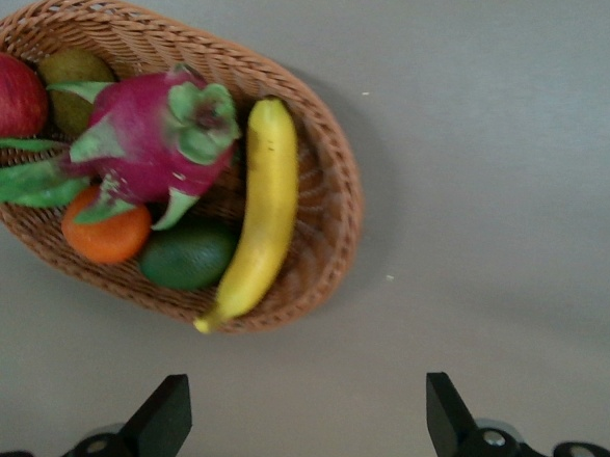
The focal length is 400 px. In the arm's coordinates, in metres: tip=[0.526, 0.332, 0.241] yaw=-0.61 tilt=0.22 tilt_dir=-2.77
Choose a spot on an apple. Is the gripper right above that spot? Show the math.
Apple: at (24, 100)
Where the gripper would land: (345, 245)
Offset right in the image ~ -0.237 m
Offset up in the image ~ 0.115 m
Image right, in the arm's axes = (cos(yaw), sin(yaw)) = (cos(-0.61), sin(-0.61)) = (0.820, -0.573)
Image up, in the arm's axes = (-sin(yaw), cos(yaw)) = (0.573, 0.820)
Move = offset right * image right + offset up * image up = -0.237 * (0.820, -0.573) + 0.115 * (0.573, 0.820) = (-0.128, 0.230) m
Goal = tip + move = (0.526, 0.332) + (-0.128, 0.230) = (0.398, 0.562) m
Length of the move = sqrt((-0.128)**2 + 0.230**2) = 0.263 m
Lined up (within 0.02 m)? 0.263 >= 0.02, so no
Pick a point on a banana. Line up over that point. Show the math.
Banana: at (271, 206)
Where the gripper would land: (345, 245)
Offset right in the image ~ -0.062 m
Offset up in the image ~ 0.028 m
Image right, in the arm's axes = (cos(yaw), sin(yaw)) = (cos(-0.61), sin(-0.61)) = (0.820, -0.573)
Image up, in the arm's axes = (-sin(yaw), cos(yaw)) = (0.573, 0.820)
Move = offset right * image right + offset up * image up = -0.062 * (0.820, -0.573) + 0.028 * (0.573, 0.820) = (-0.035, 0.058) m
Goal = tip + move = (0.526, 0.332) + (-0.035, 0.058) = (0.491, 0.390) m
Length of the move = sqrt((-0.035)**2 + 0.058**2) = 0.068 m
Already lined up (within 0.02 m)? 0.068 >= 0.02, so no
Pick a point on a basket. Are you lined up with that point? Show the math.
Basket: at (139, 41)
Where the gripper would land: (345, 245)
Offset right in the image ~ -0.162 m
Offset up in the image ~ 0.159 m
Image right, in the arm's axes = (cos(yaw), sin(yaw)) = (cos(-0.61), sin(-0.61)) = (0.820, -0.573)
Image up, in the arm's axes = (-sin(yaw), cos(yaw)) = (0.573, 0.820)
Move = offset right * image right + offset up * image up = -0.162 * (0.820, -0.573) + 0.159 * (0.573, 0.820) = (-0.042, 0.223) m
Goal = tip + move = (0.526, 0.332) + (-0.042, 0.223) = (0.484, 0.555) m
Length of the move = sqrt((-0.042)**2 + 0.223**2) = 0.227 m
Lined up (within 0.02 m)? 0.227 >= 0.02, so no
